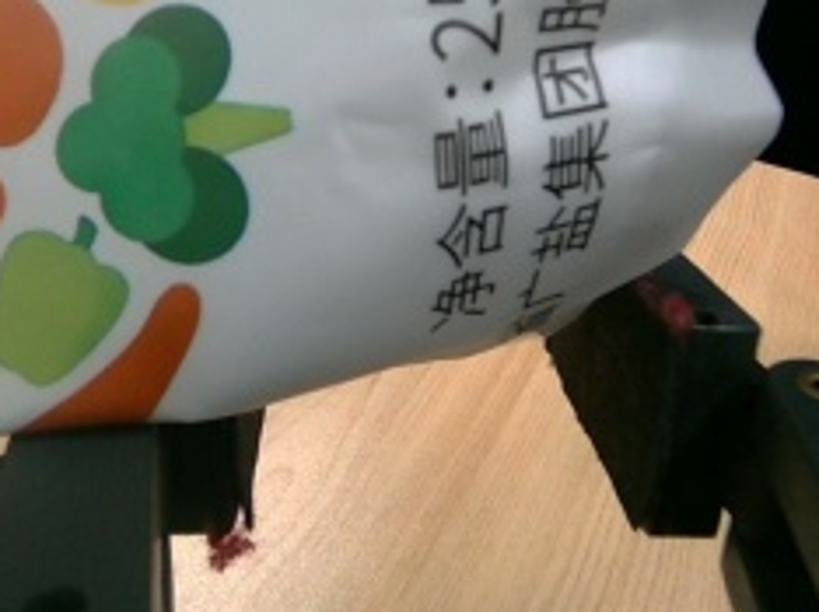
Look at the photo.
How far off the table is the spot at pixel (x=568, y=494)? 0.0 cm
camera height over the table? 16.6 cm
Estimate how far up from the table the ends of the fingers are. 9.8 cm
